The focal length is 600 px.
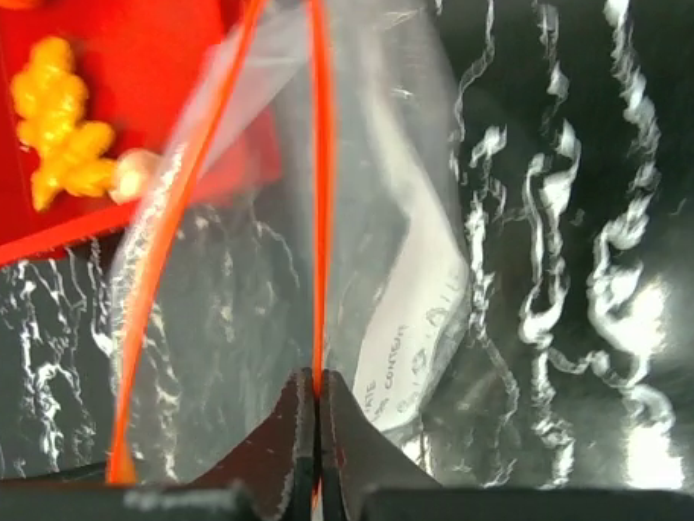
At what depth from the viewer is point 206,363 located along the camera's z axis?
0.45m

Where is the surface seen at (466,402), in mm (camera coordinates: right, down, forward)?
(74, 88, 365)

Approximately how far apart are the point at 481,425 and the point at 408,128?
0.19 meters

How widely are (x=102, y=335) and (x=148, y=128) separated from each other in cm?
17.4

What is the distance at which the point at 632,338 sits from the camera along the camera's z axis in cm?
32.8

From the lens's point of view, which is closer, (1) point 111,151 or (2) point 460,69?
(2) point 460,69

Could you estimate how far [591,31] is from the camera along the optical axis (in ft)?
1.10

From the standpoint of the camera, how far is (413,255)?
0.37 meters

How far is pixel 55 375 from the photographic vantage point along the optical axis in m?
0.51

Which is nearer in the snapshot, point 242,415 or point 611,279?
point 611,279

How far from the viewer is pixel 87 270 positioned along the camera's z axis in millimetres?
493

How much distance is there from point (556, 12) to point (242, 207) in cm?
23.1

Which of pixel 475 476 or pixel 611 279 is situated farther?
pixel 475 476

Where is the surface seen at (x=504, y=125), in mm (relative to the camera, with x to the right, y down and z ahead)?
(91, -77, 355)

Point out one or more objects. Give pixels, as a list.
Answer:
- orange-red zipper [323,209]
- white printed label [417,300]

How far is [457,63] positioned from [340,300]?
0.16 m

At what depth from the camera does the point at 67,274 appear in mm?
503

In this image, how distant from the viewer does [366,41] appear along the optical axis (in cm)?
38.7
